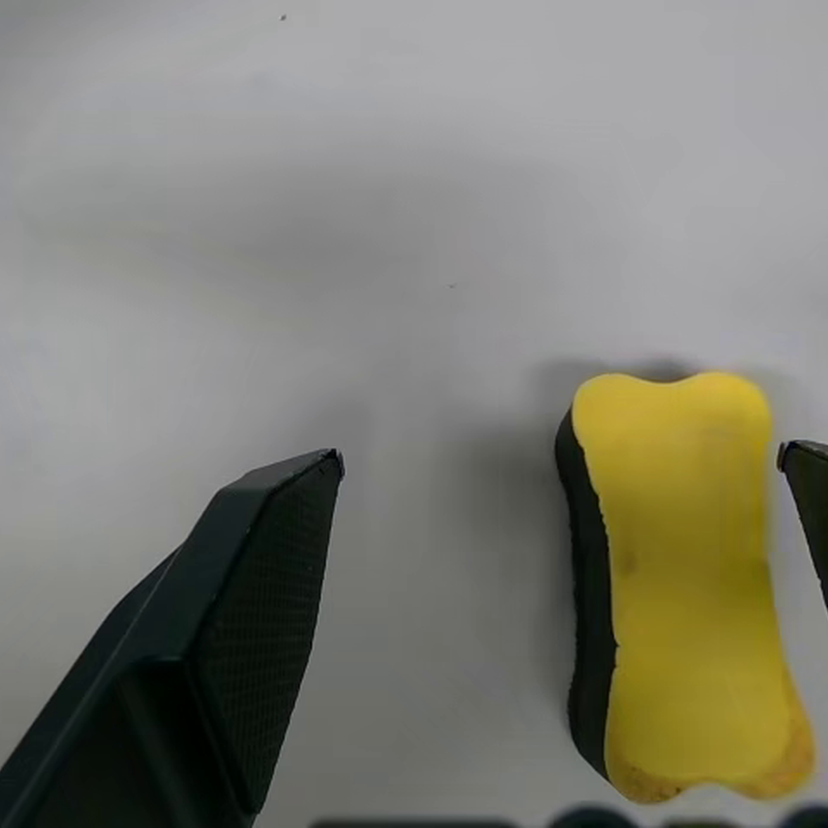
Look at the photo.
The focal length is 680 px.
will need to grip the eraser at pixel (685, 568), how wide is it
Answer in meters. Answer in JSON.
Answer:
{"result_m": 0.035}
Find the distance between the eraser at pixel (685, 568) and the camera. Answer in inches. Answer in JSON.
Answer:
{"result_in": 4.5}
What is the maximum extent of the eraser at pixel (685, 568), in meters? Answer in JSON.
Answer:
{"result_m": 0.067}
